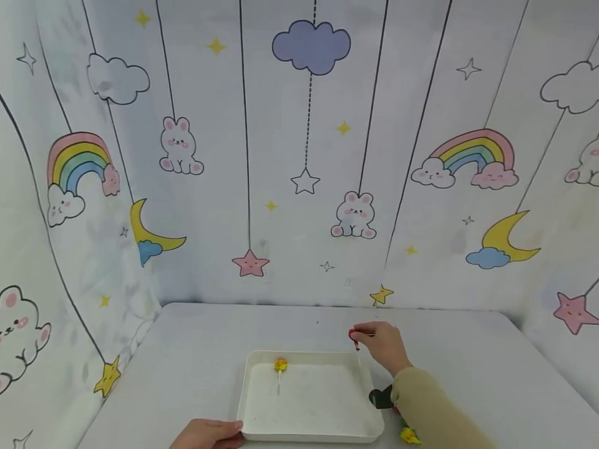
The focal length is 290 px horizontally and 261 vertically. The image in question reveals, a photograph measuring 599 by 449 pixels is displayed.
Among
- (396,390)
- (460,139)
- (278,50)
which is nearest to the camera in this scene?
(396,390)

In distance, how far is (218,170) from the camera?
2.245 feet

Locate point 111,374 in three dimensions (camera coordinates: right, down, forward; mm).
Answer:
(-395, 350, 601)

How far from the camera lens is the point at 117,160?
2.025ft

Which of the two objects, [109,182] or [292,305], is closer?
[109,182]

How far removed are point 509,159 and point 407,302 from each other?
49.0 centimetres

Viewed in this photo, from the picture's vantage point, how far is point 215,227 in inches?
29.80

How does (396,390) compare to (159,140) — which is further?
(159,140)

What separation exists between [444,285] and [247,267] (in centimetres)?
56.1

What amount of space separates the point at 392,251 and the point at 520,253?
337 mm

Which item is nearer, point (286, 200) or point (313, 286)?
point (286, 200)

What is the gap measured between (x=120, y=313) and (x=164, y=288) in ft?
0.807

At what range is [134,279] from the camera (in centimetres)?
68.6

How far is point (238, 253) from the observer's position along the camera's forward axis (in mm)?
794

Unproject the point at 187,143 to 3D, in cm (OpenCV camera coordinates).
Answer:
(-24.9, -20.1, 64.4)

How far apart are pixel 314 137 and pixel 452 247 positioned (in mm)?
487

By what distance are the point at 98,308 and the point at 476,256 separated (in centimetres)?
89.6

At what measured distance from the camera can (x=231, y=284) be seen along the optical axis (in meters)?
0.843

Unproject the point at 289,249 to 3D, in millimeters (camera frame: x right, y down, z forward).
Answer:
(-26, 74, 783)

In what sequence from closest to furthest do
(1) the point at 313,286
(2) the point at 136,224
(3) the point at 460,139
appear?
(3) the point at 460,139 → (2) the point at 136,224 → (1) the point at 313,286

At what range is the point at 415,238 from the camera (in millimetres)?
771

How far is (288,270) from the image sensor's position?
0.819 metres

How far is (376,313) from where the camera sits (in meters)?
0.885
